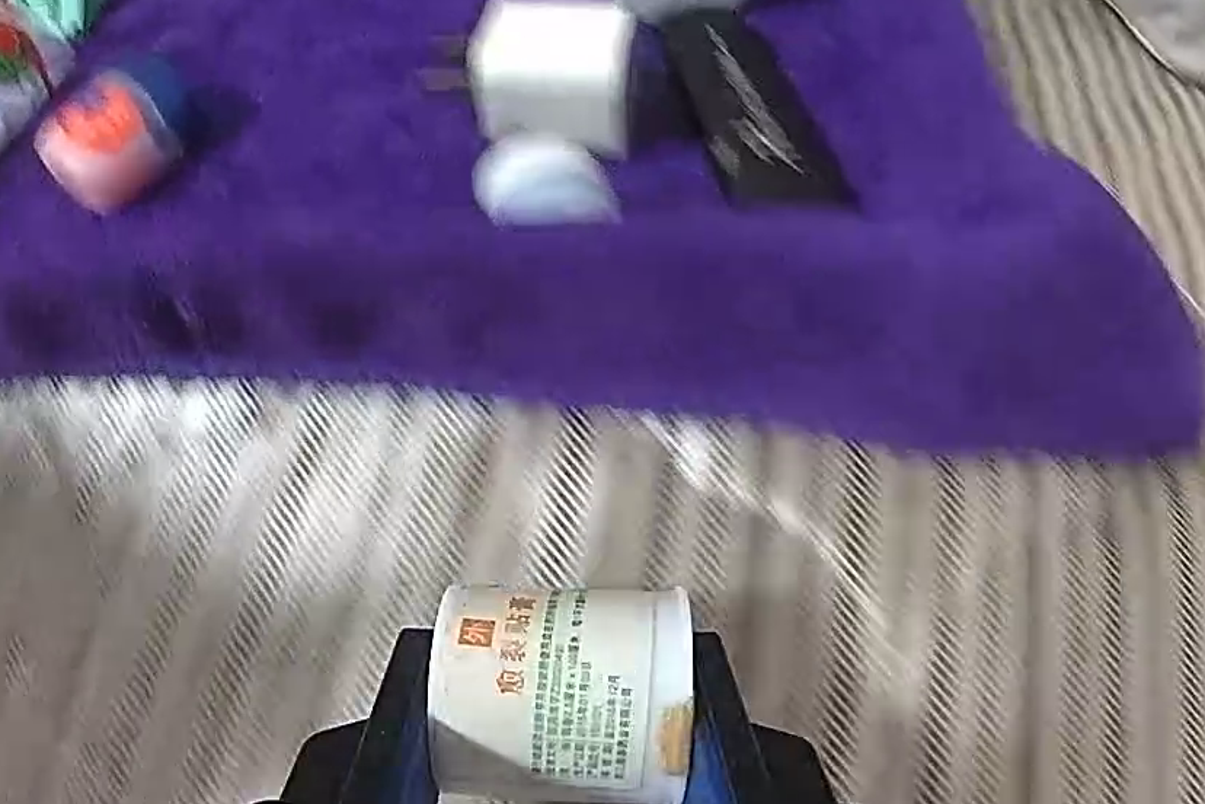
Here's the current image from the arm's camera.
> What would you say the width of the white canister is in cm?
3.1
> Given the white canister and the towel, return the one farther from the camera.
towel
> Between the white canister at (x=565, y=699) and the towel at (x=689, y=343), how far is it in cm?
6.0
